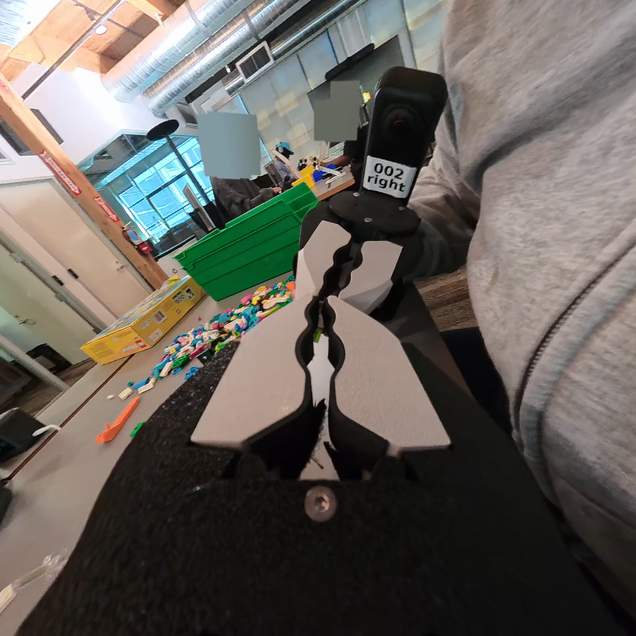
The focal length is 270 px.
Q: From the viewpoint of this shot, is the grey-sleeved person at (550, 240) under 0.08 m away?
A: no
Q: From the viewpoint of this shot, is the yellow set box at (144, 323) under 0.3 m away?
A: no
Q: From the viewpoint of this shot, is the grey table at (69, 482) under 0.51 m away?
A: yes
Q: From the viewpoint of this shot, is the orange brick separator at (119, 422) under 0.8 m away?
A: yes
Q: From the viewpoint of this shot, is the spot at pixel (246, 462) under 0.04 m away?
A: no
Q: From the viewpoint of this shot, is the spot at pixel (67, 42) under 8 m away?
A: yes
